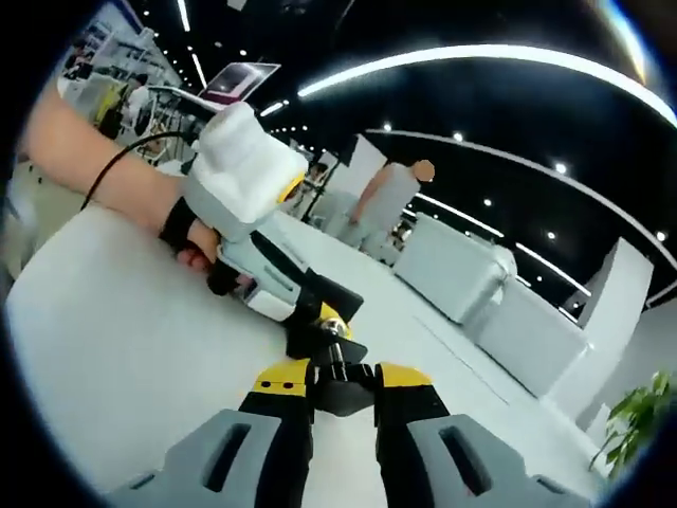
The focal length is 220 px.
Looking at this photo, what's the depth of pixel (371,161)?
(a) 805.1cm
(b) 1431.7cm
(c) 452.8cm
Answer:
c
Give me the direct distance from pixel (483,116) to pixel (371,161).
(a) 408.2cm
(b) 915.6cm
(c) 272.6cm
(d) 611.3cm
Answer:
c
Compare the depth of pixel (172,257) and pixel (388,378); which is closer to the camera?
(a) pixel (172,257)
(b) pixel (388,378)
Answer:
b
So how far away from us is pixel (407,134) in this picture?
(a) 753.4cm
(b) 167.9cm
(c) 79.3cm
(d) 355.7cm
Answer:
d
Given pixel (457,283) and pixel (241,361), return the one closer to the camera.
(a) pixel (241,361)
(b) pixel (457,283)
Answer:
a
